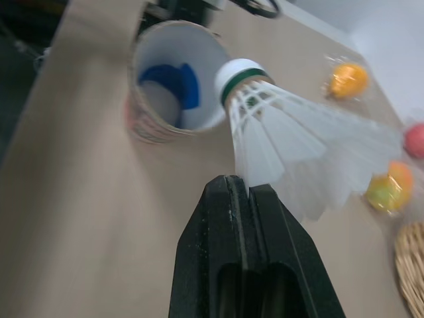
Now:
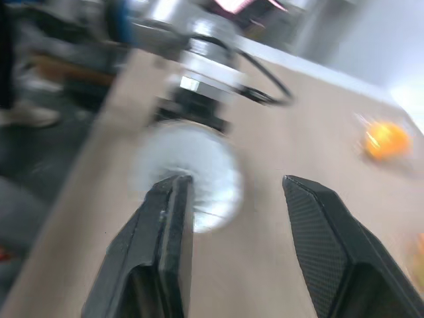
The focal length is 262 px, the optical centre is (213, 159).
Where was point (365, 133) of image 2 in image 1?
[332, 74]
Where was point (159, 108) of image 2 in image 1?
[146, 14]
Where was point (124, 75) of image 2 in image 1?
out of view
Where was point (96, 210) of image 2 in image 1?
[77, 126]
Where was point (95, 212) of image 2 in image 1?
[76, 129]
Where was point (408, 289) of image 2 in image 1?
on the gripper
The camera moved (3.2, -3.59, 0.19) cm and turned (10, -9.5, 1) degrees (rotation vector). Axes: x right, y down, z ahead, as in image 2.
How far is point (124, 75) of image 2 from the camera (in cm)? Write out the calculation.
Same point in image 1: out of view, so can't triangulate
Estimated depth ≈ 41.9 cm
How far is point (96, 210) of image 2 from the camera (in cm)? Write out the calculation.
Same point in image 1: (77, 126)
Lens distortion: small
Corrected for the turn = (77, 126) rotated by (-10, 9.5, -1) degrees = (129, 175)
Parallax in y = 175 - 210 = -35 px
Pixels from centre = 175 - 159 = 16 px
Depth = (focal length × move down - pixels from centre × move ahead) / parallax = (262 × (-3.59) - 16 × 0.19) / (-35) = (-940.58 - 3.04) / (-35) = -943.62 / (-35) = 27.0 cm
